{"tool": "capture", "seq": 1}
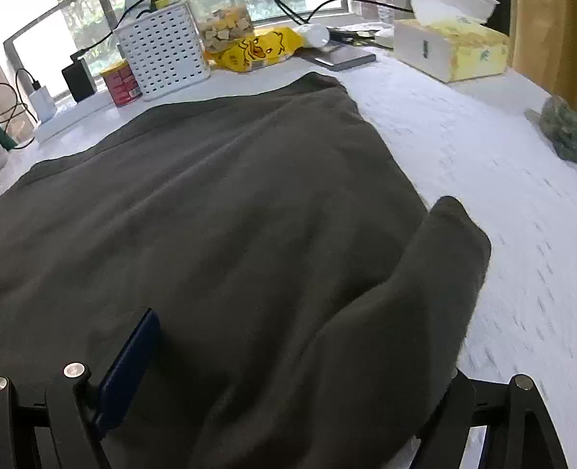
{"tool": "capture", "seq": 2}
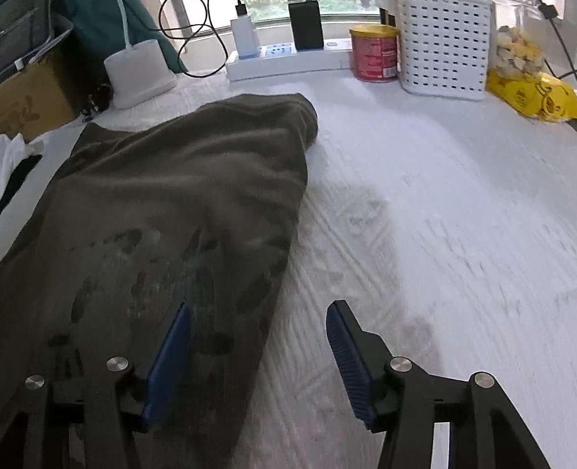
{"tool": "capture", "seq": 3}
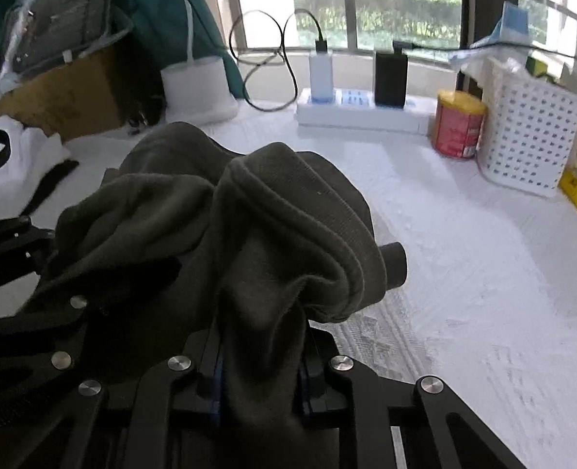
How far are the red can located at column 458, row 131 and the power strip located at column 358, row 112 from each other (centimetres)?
~11.9 cm
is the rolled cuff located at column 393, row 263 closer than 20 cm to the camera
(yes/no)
yes
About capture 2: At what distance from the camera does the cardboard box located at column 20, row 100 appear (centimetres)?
~29.7 cm
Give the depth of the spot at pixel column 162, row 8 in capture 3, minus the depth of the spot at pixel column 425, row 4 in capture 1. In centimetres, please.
8.8 cm
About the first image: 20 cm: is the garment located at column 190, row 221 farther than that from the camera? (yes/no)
no
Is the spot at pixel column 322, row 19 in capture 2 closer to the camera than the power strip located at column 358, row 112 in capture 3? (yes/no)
no
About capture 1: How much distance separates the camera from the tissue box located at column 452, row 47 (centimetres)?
~20.9 cm
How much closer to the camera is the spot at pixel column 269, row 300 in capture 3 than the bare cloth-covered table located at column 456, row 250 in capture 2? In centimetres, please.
5.9 cm
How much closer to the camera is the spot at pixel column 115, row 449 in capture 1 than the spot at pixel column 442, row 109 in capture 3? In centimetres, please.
17.3 cm
